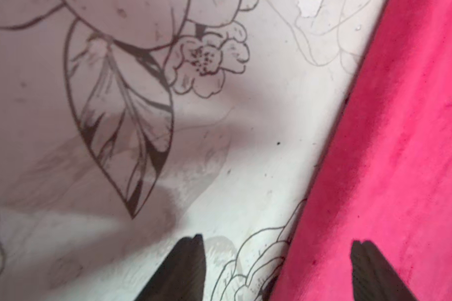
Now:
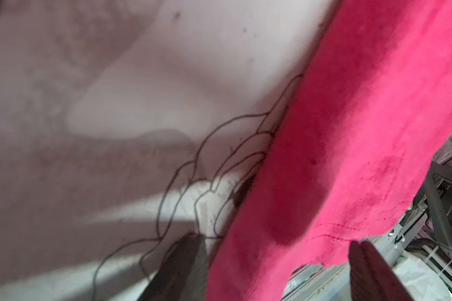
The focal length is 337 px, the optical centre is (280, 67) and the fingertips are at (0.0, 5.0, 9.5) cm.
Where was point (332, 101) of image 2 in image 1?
[323, 218]
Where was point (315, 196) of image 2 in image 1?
[317, 291]
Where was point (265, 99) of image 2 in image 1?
[281, 216]
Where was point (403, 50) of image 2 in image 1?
[369, 182]
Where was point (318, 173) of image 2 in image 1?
[318, 272]
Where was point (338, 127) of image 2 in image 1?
[328, 236]
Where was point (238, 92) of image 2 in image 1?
[263, 212]
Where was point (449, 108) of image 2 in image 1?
out of view
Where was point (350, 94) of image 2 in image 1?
[334, 213]
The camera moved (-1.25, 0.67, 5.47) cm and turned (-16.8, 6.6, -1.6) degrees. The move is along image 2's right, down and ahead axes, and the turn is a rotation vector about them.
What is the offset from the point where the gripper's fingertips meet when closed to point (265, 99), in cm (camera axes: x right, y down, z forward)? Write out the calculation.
In image 1: (281, 216)
Lens distortion: small
With the camera's turn undone = (281, 216) rotated by (16.8, -6.6, 1.6) degrees = (241, 109)
Disparity in x = 241 - 265 = -24 px
Pixels from centre = 241 - 280 = -39 px
Depth = (focal length * move right - pixels from centre * move ahead) / disparity = (337 * (-1.25) - (-39) * 5.47) / (-24) = (-421.25 - (-213.33)) / (-24) = -207.92 / (-24) = 8.7 cm
Right of the camera = (x - centre x) * depth / focal length = (265 - 280) * 8.7 / 337 = -0.4 cm
Down from the camera = (y - centre y) * depth / focal length = (99 - 67) * 8.7 / 337 = 0.8 cm
From the fingertips = (right, down, depth) - fingertips = (-0.4, 0.8, 8.7) - (0.0, 5.0, 9.5) = (-0.4, -4.2, -0.8) cm
If I closed now, would that point be between the fingertips? no
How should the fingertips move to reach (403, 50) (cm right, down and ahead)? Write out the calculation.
In image 1: (369, 182)
Lens distortion: small
With the camera's turn undone = (369, 182) rotated by (16.8, -6.6, 1.6) degrees = (323, 79)
Disparity in x = 323 - 403 = -80 px
Pixels from centre = 323 - 280 = 43 px
Depth = (focal length * move right - pixels from centre * move ahead) / disparity = (337 * (-1.25) - 43 * 5.47) / (-80) = (-421.25 - 235.21) / (-80) = -656.46 / (-80) = 8.2 cm
Right of the camera = (x - centre x) * depth / focal length = (403 - 280) * 8.2 / 337 = 3.0 cm
Down from the camera = (y - centre y) * depth / focal length = (50 - 67) * 8.2 / 337 = -0.4 cm
From the fingertips = (right, down, depth) - fingertips = (3.0, -0.4, 8.2) - (0.0, 5.0, 9.5) = (3.0, -5.4, -1.3) cm
If I closed now, would that point be between the fingertips? no
